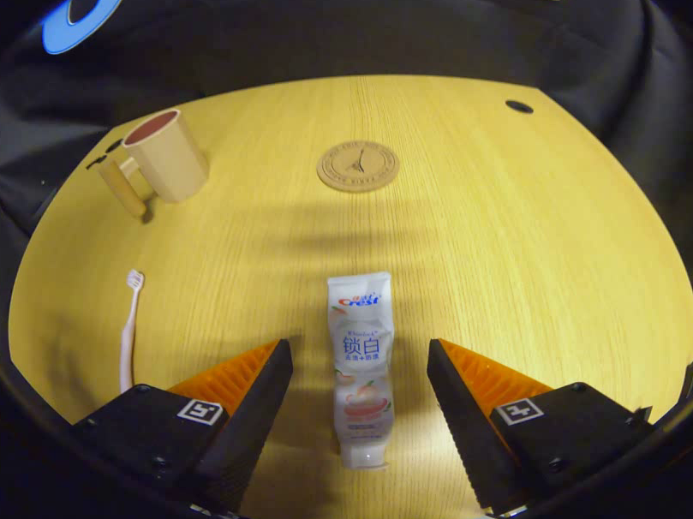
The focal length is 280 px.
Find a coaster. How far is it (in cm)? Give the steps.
Pixel: (358, 166)
Edge pixels: (318, 166), (398, 166)
Span in the image = 398 - 318 = 80 px
Actual span: about 9.3 cm
Distance = focal length * actual span / span in the image = 280 * 9.3 / 80 = 32.5 cm
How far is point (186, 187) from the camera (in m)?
0.278
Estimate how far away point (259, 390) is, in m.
0.093
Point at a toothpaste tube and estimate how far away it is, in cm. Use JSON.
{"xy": [361, 366], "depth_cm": 15.1}
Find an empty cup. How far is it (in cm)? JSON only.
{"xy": [167, 156], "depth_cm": 23.6}
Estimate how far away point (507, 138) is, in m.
0.347
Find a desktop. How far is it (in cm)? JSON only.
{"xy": [537, 254], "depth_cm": 22.2}
